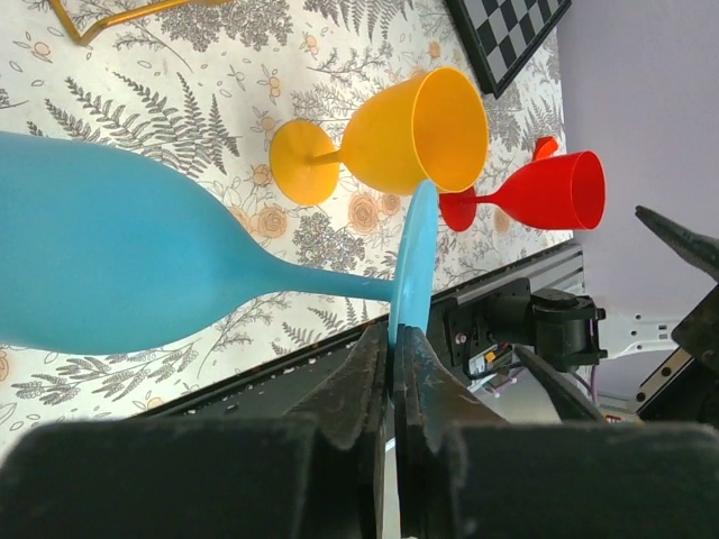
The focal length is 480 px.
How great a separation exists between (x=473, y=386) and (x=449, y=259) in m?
0.170

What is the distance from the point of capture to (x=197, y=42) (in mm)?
374

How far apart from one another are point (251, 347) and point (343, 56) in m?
0.286

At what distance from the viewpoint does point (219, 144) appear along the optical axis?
387mm

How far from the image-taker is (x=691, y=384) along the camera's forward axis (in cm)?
24.1

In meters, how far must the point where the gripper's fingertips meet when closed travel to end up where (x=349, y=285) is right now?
0.021

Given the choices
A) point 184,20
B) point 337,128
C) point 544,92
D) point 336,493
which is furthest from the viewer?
point 544,92

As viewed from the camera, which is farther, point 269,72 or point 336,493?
point 269,72

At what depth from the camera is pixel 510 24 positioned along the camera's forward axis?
633 mm

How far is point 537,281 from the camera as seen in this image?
0.735 metres

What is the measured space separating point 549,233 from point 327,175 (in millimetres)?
458

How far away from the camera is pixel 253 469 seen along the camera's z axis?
0.106 feet

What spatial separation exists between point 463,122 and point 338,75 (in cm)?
16.7

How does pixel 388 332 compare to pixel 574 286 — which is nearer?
pixel 388 332

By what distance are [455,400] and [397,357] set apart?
3.0cm

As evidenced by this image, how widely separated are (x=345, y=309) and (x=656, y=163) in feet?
1.906

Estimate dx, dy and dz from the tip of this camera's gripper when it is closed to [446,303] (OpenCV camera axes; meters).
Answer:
(0.094, 0.021, 0.428)

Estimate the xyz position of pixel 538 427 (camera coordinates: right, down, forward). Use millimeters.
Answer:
(12, 11, 32)

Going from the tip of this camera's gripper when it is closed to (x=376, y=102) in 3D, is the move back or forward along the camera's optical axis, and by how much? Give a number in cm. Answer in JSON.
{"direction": "forward", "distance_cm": 17.5}

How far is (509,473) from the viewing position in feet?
0.100

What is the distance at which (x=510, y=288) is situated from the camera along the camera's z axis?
2.170 feet

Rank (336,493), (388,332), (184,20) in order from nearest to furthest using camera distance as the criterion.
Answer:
(336,493), (388,332), (184,20)

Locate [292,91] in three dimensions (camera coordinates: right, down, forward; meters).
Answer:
(-0.057, -0.156, 0.430)

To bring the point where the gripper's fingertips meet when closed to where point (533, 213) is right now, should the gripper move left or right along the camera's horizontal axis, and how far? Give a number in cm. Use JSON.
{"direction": "right", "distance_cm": 16.8}

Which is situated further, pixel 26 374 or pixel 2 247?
pixel 26 374

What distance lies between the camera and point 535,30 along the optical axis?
26.82 inches

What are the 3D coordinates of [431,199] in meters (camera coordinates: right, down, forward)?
(0.024, -0.023, 0.156)
